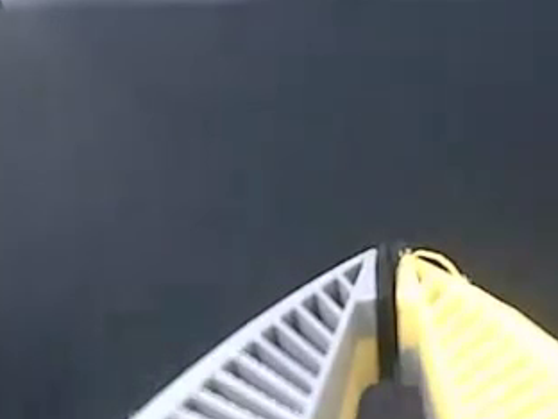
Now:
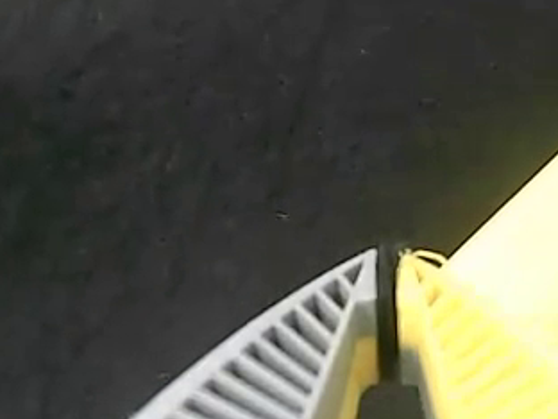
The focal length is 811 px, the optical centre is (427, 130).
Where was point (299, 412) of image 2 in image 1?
on the gripper
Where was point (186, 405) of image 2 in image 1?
on the gripper
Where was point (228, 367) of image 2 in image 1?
on the gripper
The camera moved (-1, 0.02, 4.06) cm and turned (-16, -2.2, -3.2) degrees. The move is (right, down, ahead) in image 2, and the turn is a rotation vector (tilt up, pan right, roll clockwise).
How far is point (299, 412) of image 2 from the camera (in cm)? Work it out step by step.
In image 1: it moves with the camera, so can't triangulate
Depth by eye ≈ 9.4 cm
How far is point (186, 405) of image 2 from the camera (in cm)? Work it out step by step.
In image 1: it moves with the camera, so can't triangulate
Depth by eye ≈ 9.2 cm
